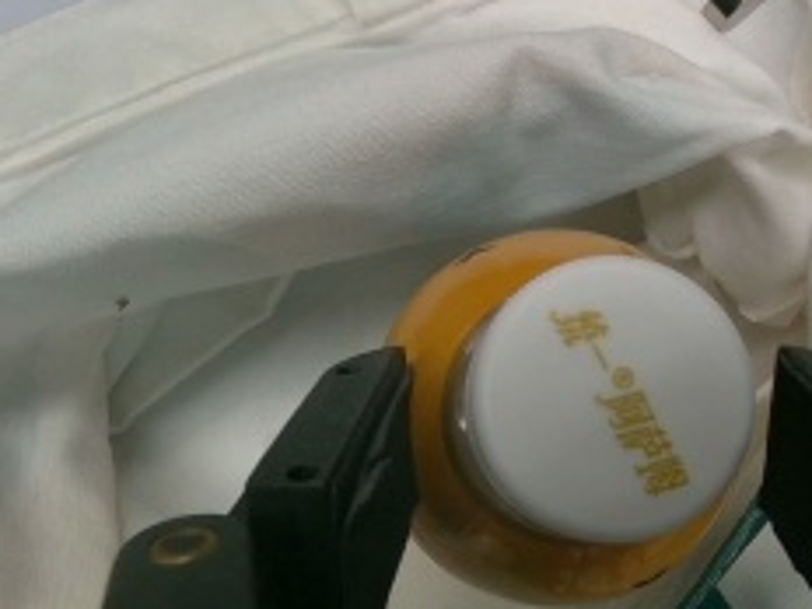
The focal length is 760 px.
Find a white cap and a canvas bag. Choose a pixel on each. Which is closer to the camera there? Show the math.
White cap: pixel (607, 397), depth ≈ 7.8 cm
Canvas bag: pixel (117, 222), depth ≈ 14.7 cm
Depths: 7.8 < 14.7
Closer: white cap
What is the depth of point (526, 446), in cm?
7.0
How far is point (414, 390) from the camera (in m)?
0.10
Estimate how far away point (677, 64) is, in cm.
17.7
